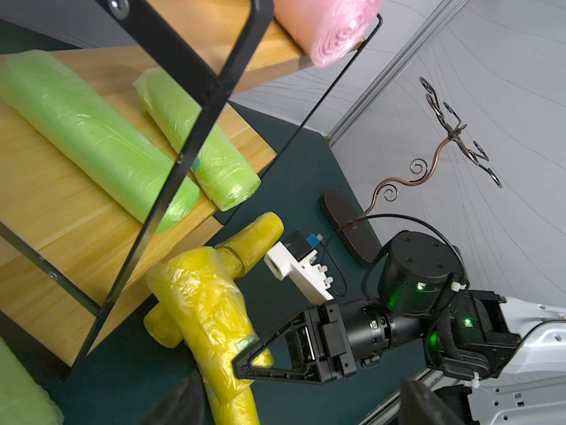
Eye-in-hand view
Input: If the lime green roll located at (41,88) were nudged slightly to the left from the camera's view, would the lime green roll located at (41,88) and the yellow roll located at (235,415) end up closer together or further apart?
Output: further apart
Input: Moving a pointer rightward across the image, is the pink roll located at (325,9) reached after the yellow roll located at (235,415)?
Output: yes
Input: Which is horizontally closer to the image's right edge, the lime green roll located at (41,88) or the pink roll located at (325,9)?
Output: the pink roll
Input: Reading the photo as a north-up map, which of the yellow roll located at (235,415) or the pink roll located at (325,9) would you reach first when walking in from its southern edge?
Output: the yellow roll
